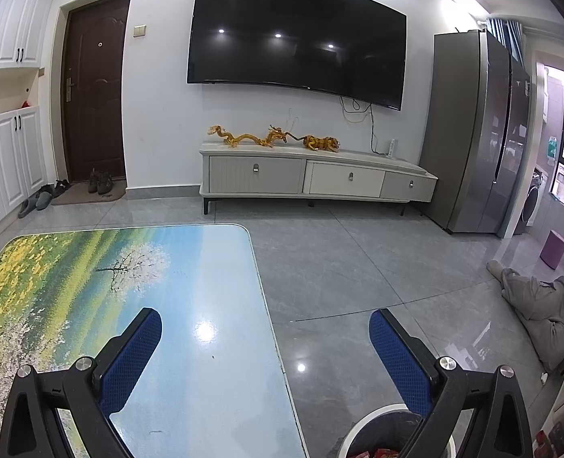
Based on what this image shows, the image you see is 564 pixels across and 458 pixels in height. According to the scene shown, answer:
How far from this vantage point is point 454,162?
160.1 centimetres

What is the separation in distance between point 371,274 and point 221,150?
1.069 metres

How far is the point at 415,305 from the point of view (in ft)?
3.255

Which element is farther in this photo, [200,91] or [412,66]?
[412,66]

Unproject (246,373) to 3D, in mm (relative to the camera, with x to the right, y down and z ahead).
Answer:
(-33, 142, 212)

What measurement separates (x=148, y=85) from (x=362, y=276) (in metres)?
1.750

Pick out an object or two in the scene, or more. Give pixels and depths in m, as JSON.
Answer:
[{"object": "counter", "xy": [205, 403], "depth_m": 0.176}, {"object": "trash bin", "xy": [358, 442], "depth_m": 0.331}]

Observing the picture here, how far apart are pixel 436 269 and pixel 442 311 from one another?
381mm

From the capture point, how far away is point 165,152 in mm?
1556

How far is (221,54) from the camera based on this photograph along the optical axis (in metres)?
1.252

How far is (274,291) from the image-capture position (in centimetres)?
99.8

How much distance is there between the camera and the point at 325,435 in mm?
489

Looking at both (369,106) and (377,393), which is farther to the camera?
(369,106)

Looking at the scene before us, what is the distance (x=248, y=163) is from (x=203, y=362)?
132.3 centimetres

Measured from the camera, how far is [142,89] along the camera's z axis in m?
1.287

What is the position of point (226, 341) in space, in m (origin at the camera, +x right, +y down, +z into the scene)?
(-0.059, 0.121, 0.245)

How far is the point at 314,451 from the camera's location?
1.453ft

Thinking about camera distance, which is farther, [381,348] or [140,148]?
[140,148]
